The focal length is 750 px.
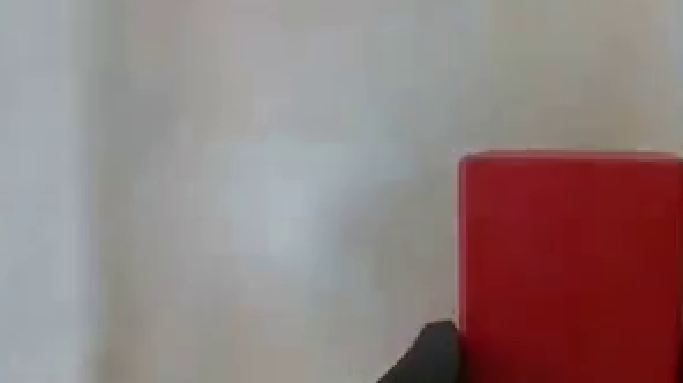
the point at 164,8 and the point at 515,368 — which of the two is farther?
the point at 164,8

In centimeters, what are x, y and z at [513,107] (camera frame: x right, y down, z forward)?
(4.1, -2.0, 17.6)

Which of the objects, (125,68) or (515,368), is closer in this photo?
(515,368)

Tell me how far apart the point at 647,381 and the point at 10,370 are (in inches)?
6.06

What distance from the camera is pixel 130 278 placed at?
18.7cm

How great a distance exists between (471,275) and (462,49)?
0.307 ft

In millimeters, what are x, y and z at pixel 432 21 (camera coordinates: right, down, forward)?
(22, -40, 179)

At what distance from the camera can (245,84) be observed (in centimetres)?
18.4

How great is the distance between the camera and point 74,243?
0.620 ft

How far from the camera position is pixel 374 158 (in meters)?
0.180

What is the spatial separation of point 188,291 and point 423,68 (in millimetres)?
77

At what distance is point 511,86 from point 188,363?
0.331 ft

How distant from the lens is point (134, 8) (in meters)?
0.188

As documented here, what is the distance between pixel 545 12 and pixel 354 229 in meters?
0.069

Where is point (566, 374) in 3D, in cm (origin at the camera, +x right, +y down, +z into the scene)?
(2.9, 2.4, 9.2)

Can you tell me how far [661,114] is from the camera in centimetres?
17.1

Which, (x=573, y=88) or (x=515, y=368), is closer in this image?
(x=515, y=368)

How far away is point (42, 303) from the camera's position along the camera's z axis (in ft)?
0.622

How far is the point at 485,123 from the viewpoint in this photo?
0.579ft

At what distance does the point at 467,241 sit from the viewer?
9.7 centimetres

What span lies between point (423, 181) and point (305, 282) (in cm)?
3.7
